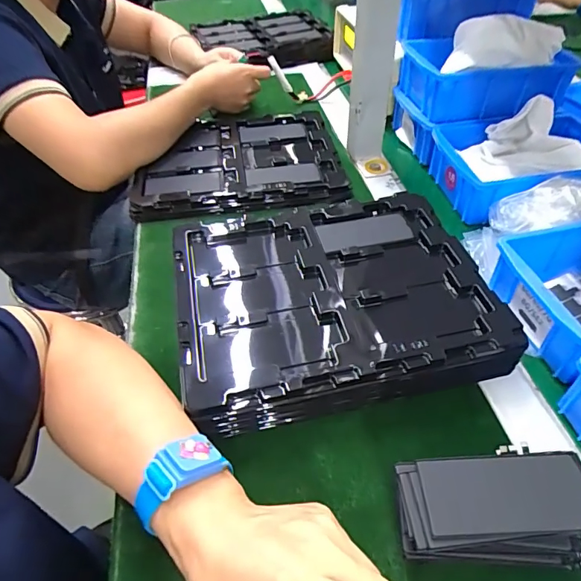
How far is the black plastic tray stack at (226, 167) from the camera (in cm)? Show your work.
Edge pixels: (129, 194), (345, 171)
Actual size ≈ 30.2 cm
Size in pixels = √((345 − 129)² + (194 − 171)²) = 217 px
Focal length ≈ 440 px
Distance from the camera = focal length × actual size / size in pixels = 440 × 30.2 / 217 = 61.2 cm
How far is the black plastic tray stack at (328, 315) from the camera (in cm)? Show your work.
Edge pixels: (180, 376), (523, 328)
Actual size ≈ 32.9 cm
Size in pixels = √((523 − 180)² + (376 − 328)²) = 346 px
Distance from the camera = focal length × actual size / size in pixels = 440 × 32.9 / 346 = 41.8 cm
